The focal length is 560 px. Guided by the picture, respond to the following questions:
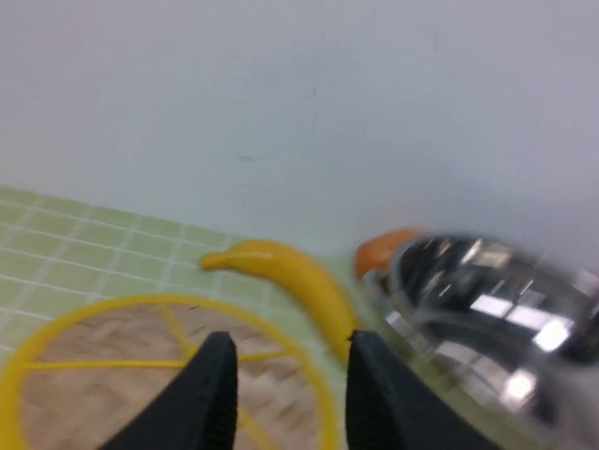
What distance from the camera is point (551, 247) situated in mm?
637

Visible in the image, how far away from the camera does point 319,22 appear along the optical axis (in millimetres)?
509

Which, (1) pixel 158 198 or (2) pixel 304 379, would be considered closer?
(2) pixel 304 379

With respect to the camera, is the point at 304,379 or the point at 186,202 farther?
the point at 186,202

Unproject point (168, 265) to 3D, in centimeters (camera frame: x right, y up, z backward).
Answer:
(-11.5, -3.5, -49.3)

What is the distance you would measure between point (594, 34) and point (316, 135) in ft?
0.890

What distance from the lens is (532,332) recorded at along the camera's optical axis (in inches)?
21.37

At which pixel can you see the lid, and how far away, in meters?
[68, 387], 0.315 meters

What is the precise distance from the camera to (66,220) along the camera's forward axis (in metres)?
0.496

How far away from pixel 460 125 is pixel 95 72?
35.2 centimetres

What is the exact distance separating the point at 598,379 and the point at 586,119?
9.89 inches

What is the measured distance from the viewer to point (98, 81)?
1.695 ft

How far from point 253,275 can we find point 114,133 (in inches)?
7.48

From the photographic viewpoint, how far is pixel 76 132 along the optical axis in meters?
0.530

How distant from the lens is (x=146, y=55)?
0.511 metres

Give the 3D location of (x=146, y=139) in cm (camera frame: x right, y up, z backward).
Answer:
(-14.8, 8.2, -54.2)

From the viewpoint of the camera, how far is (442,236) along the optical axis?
22.96 inches
